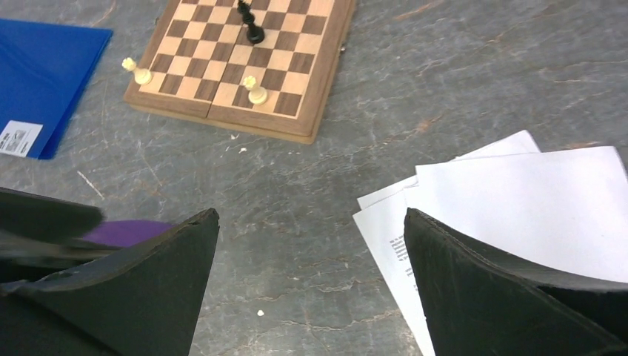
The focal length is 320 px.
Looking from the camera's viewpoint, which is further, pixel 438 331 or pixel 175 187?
pixel 175 187

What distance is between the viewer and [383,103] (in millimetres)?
408

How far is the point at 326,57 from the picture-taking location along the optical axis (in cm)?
41.5

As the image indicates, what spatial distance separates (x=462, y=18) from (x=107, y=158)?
53.2cm

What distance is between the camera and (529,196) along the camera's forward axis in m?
0.345

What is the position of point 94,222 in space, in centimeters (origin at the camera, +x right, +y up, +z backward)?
(-14.6, -2.9, -21.2)

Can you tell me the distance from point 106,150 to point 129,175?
6.3 cm

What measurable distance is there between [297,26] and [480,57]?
243 mm

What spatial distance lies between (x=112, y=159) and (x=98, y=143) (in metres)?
0.041

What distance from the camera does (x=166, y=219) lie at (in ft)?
1.364

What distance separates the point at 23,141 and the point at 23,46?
7.98 inches

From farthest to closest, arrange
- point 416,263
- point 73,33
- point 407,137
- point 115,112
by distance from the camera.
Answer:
point 73,33, point 115,112, point 407,137, point 416,263

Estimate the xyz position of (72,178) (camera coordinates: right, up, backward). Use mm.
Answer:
(-350, 1, -462)

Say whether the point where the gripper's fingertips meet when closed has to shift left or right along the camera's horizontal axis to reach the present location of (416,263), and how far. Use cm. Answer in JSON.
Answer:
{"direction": "right", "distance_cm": 4.5}

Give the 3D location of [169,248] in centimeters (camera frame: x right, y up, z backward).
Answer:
(-4.5, -2.2, -10.0)

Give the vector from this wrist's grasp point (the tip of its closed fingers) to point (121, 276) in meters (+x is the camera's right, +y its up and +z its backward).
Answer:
(-0.044, -0.006, 0.074)

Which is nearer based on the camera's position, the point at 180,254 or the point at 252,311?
the point at 180,254

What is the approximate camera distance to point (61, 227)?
194mm

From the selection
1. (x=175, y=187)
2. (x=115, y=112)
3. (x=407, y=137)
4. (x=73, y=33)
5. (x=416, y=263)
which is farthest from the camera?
(x=73, y=33)

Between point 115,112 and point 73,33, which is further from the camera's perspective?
point 73,33

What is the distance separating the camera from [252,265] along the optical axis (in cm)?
37.8

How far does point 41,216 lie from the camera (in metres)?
0.184

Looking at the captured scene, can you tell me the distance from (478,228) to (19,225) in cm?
38.2

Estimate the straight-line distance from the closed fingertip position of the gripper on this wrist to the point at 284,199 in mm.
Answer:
247

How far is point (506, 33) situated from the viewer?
40.6 cm

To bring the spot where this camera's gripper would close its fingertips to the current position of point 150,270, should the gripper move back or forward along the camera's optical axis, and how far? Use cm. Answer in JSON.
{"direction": "back", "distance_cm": 6.1}

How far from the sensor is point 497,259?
3.37 inches
